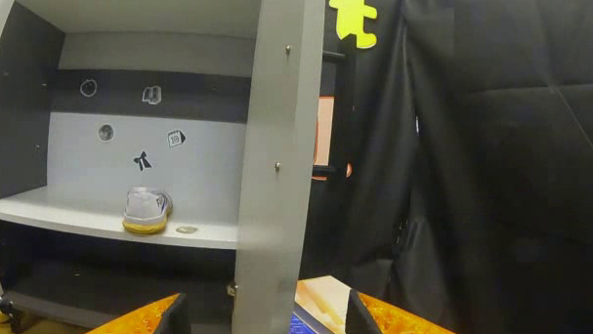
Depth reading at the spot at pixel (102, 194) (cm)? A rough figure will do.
Approximately 63 centimeters.
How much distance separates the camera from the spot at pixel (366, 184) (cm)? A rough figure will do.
Approximately 110 centimeters.
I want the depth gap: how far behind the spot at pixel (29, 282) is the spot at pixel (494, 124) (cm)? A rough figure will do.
Approximately 30 centimeters.
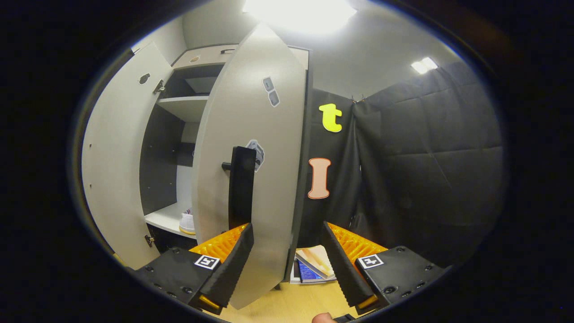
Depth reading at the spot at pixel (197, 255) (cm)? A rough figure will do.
Approximately 6 centimeters.
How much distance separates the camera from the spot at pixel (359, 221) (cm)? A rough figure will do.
Approximately 90 centimeters.
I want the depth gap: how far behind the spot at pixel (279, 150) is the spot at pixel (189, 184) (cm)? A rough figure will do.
Approximately 24 centimeters.
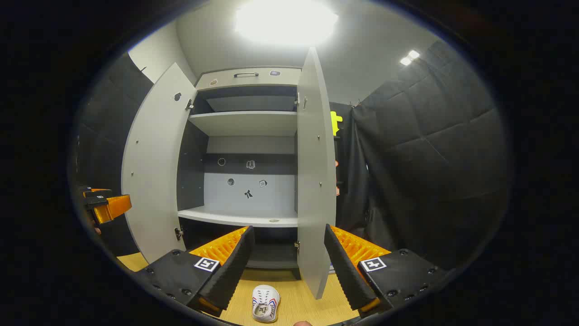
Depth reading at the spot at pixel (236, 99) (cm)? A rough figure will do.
Approximately 60 centimeters.
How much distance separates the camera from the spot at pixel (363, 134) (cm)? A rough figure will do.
Approximately 105 centimeters.
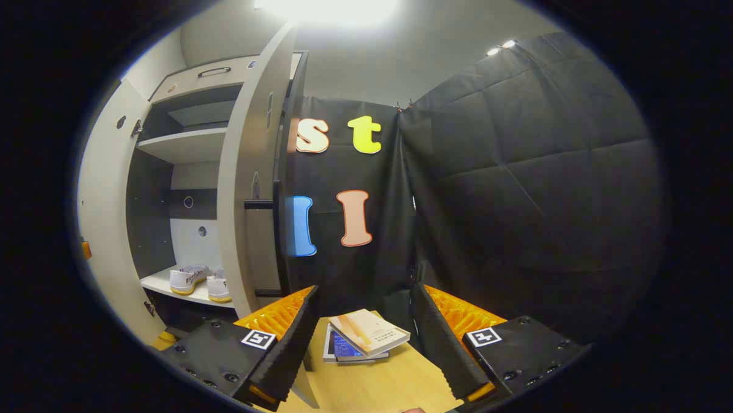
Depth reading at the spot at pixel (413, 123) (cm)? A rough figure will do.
Approximately 96 centimeters.
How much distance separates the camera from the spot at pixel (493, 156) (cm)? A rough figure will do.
Approximately 53 centimeters.
